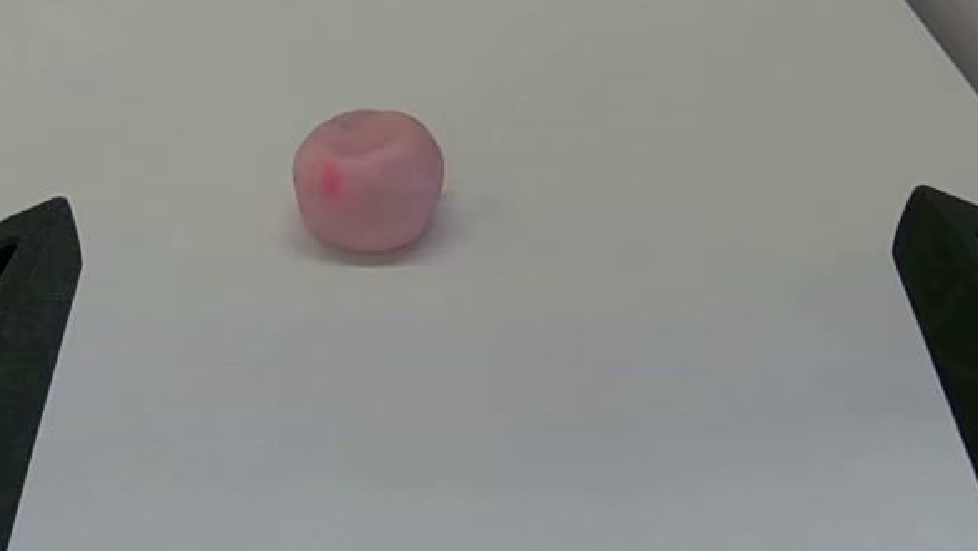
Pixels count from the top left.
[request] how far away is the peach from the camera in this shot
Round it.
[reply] 0.40m
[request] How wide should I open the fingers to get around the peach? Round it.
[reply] 0.06m
